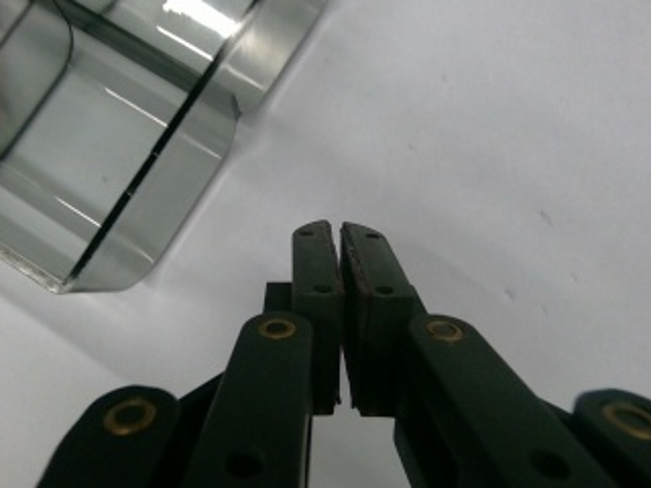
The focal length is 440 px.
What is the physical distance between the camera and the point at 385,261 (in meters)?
0.090

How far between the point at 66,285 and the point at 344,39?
112mm

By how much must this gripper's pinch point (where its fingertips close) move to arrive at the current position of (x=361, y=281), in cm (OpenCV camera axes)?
(0.5, -0.2, -3.0)

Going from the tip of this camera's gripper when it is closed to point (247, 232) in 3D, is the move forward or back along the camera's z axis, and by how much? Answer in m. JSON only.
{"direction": "forward", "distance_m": 0.023}

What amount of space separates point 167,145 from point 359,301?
53mm

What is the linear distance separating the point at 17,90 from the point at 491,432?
16.1 centimetres

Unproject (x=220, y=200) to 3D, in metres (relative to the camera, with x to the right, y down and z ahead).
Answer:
(-0.033, -0.014, 0.136)

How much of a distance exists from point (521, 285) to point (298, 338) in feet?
0.311

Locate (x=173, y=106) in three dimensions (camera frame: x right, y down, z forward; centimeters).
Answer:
(-4.9, -4.4, 13.8)

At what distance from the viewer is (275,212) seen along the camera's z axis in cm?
13.7

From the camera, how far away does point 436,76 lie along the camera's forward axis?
14.6 centimetres

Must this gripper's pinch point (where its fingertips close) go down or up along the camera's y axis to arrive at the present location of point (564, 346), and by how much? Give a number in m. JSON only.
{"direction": "down", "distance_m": 0.023}

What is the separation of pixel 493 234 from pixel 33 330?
144 mm

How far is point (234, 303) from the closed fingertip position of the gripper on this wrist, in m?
0.037

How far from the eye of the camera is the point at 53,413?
4.92 inches

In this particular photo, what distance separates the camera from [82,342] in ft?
0.420

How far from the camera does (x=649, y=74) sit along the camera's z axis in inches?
5.93

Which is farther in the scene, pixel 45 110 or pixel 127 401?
pixel 45 110

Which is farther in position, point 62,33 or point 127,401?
point 62,33

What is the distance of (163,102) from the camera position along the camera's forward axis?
0.138m

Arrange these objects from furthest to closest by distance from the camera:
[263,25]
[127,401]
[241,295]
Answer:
[241,295] → [263,25] → [127,401]

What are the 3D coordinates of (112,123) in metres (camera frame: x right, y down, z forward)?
(-0.068, -0.039, 0.136)

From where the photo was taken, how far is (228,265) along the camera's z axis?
0.134 meters

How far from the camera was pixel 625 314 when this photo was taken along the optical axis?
0.460ft

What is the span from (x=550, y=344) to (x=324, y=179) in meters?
0.085

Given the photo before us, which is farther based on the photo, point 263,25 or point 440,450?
point 263,25

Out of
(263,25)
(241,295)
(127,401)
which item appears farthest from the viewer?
(241,295)
